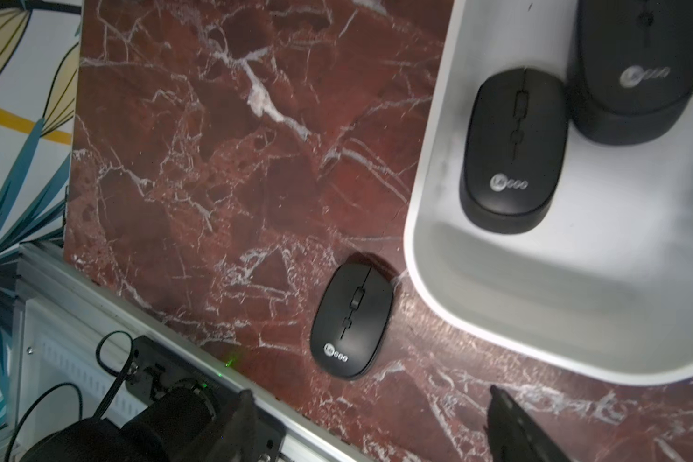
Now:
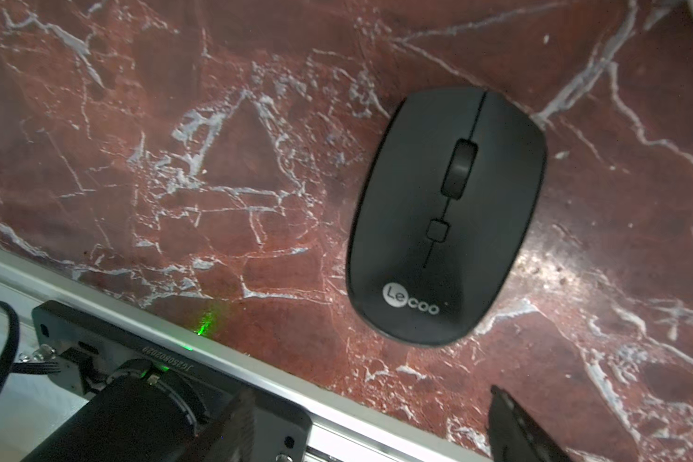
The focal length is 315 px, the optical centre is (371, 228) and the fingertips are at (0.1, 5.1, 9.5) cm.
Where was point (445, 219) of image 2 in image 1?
[350, 319]
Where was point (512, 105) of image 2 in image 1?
[383, 274]
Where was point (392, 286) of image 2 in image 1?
[328, 345]
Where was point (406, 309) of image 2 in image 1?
[333, 357]
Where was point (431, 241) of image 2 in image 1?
[344, 327]
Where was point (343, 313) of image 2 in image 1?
[310, 361]
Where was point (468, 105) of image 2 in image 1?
[363, 273]
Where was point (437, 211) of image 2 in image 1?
[347, 314]
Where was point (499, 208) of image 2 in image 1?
[372, 317]
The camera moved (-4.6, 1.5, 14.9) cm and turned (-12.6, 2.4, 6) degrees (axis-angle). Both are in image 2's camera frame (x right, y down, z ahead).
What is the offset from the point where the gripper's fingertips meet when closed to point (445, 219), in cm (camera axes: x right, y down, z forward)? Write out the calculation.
Match in image 1: (350, 319)
Lens distortion: small
Corrected for the turn = (350, 319) rotated by (12.6, -2.4, -6) degrees = (343, 250)
Parallax in x = 343 - 445 = -102 px
Pixels from centre = 343 - 371 = -28 px
Depth = (focal length × move right - pixels from centre × move ahead) / parallax = (315 × (-4.6) - (-28) × 14.9) / (-102) = (-1449 - (-417.2)) / (-102) = -1031.8 / (-102) = 10.1 cm
Right of the camera = (x - centre x) × depth / focal length = (445 - 371) × 10.1 / 315 = 2.4 cm
Down from the camera = (y - centre y) × depth / focal length = (219 - 228) × 10.1 / 315 = -0.3 cm
From the fingertips = (right, down, depth) - fingertips = (2.4, -0.3, 10.1) - (0.1, 5.1, 9.5) = (2.3, -5.4, 0.6) cm
Between the fingers? no
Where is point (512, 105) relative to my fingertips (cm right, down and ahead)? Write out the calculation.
Match in image 1: (383, 274)
Lens distortion: small
Corrected for the turn = (383, 274) rotated by (12.6, -2.4, -6) degrees = (371, 204)
Parallax in x = 371 - 512 = -141 px
Pixels from centre = 371 - 371 = 0 px
Depth = (focal length × move right - pixels from centre × move ahead) / parallax = (315 × (-4.6) - 0 × 14.9) / (-141) = (-1449 - 0) / (-141) = -1449 / (-141) = 10.3 cm
Right of the camera ≈ 4.6 cm
Down from the camera ≈ -3.7 cm
From the fingertips = (right, down, depth) - fingertips = (4.6, -3.7, 10.3) - (0.1, 5.1, 9.5) = (4.5, -8.8, 0.8) cm
Between the fingers? no
